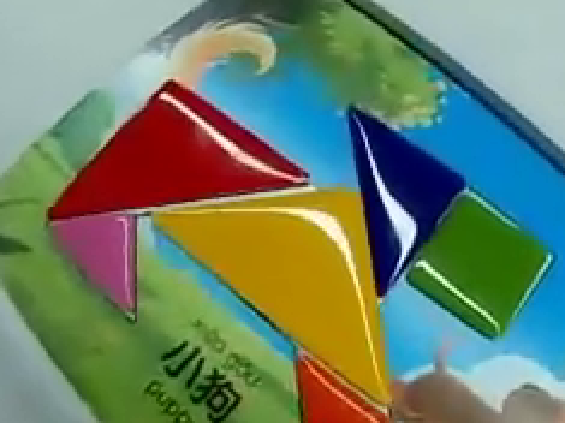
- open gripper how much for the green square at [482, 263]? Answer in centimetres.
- The green square at [482, 263]: about 3.1 centimetres.
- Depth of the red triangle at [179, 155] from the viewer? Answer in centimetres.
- Depth: 14.0 centimetres.
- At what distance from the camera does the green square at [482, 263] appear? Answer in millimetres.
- Depth: 134 millimetres.
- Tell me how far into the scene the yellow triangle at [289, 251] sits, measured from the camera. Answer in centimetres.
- The camera is 13.2 centimetres from the yellow triangle at [289, 251].
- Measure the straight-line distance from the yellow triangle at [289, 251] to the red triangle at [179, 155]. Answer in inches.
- Best guess: 1.7 inches.
